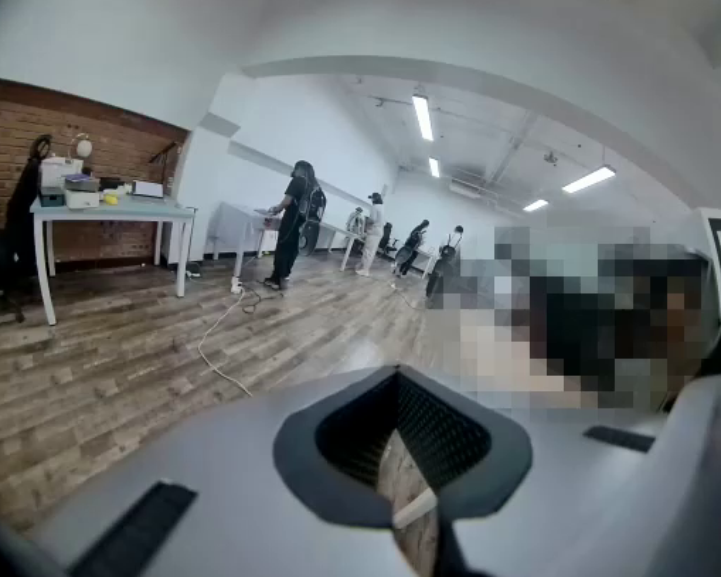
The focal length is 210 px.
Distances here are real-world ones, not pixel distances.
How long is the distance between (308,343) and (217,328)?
2.428 ft

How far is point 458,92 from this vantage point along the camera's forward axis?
6.662ft

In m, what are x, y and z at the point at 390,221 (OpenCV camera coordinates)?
(0.829, -1.913, 5.873)

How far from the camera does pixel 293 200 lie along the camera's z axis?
7.074 ft

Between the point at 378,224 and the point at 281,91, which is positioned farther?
the point at 378,224

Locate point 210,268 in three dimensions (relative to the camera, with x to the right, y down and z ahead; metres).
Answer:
(-1.788, -0.196, 2.328)

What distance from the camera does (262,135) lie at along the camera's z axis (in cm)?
215.4

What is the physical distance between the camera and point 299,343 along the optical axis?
1.795 meters

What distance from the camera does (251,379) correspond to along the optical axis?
1.293 meters

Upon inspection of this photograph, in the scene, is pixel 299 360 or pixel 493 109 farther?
pixel 493 109

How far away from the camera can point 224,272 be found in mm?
2388

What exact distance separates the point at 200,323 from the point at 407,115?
4278 mm

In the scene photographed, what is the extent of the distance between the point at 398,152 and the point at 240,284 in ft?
16.640

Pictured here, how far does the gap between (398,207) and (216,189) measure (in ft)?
15.423

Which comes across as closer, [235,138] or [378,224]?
[235,138]

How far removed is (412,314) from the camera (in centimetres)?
321.6

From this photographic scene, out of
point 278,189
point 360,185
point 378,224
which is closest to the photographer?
point 278,189

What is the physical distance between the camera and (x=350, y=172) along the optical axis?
4116mm

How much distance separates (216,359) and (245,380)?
263 mm

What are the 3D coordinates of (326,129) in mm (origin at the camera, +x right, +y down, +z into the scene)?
(-632, -2547, 2940)

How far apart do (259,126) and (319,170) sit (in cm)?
143.1

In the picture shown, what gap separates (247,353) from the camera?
1.475m

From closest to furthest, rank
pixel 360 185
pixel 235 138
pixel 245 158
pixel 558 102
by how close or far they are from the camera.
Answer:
pixel 558 102 < pixel 235 138 < pixel 245 158 < pixel 360 185
